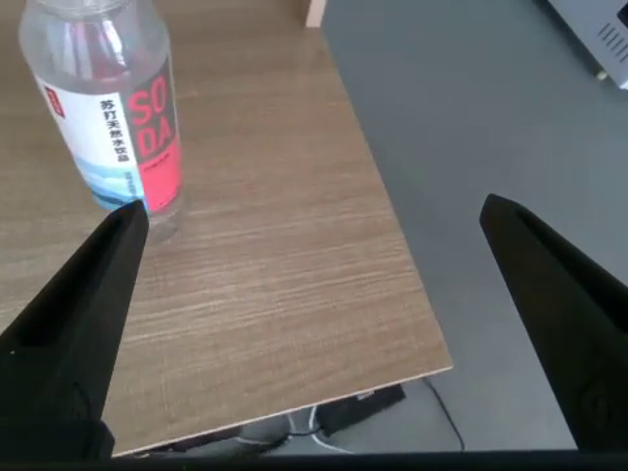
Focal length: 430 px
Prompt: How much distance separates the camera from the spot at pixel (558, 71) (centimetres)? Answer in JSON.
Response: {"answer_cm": 167.6}

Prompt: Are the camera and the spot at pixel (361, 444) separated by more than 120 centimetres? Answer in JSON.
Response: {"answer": false}

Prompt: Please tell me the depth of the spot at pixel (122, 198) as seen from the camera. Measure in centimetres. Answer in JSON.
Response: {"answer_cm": 22.7}

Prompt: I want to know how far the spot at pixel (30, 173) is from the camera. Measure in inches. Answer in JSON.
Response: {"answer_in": 11.8}

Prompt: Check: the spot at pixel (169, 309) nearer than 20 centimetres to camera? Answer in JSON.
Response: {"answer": false}

